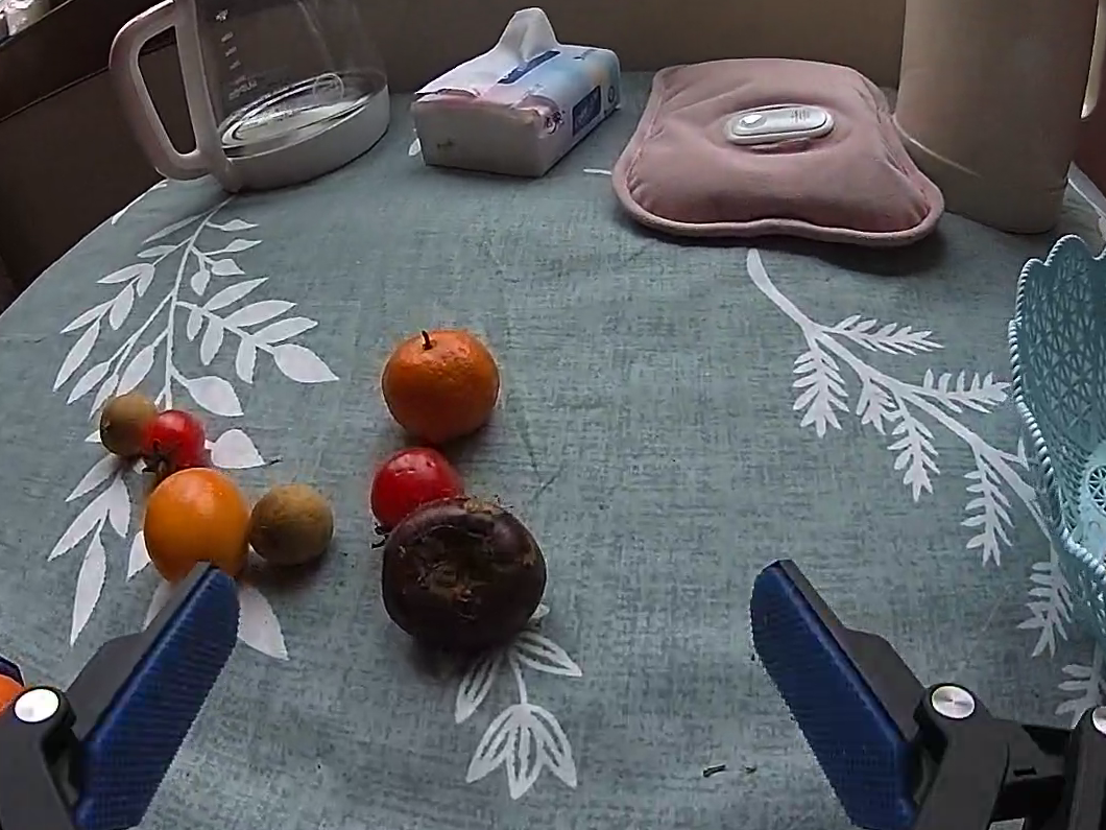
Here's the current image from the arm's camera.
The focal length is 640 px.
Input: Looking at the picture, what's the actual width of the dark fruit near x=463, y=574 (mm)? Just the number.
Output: 43
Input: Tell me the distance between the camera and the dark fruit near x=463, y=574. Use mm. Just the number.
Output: 158
